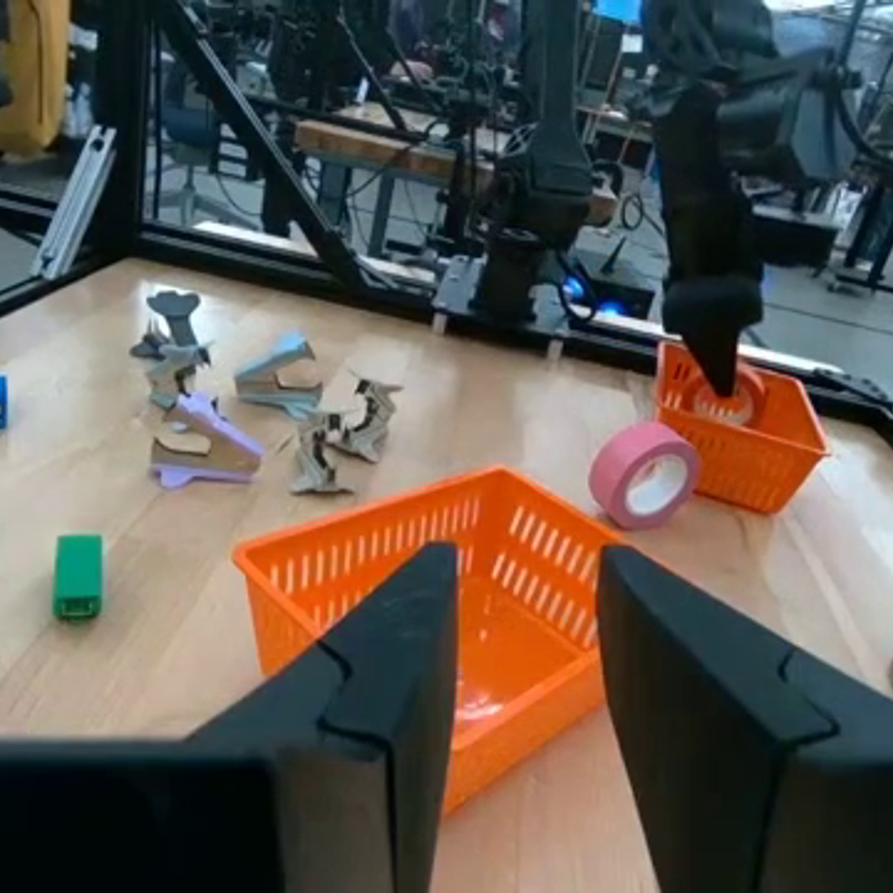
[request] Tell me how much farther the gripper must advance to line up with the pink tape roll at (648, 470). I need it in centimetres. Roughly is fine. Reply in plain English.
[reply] Measured along the approach axis, the fingertips are short of the pink tape roll at (648, 470) by 34 cm.
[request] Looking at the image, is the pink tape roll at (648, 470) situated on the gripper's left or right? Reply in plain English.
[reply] To bring the tool in line with the pink tape roll at (648, 470), nudge it right.
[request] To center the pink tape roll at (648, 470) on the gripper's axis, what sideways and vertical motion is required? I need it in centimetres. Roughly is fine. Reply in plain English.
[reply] The alignment correction needed for the pink tape roll at (648, 470) in the tool frame is 10 cm to the right and 12 cm down.
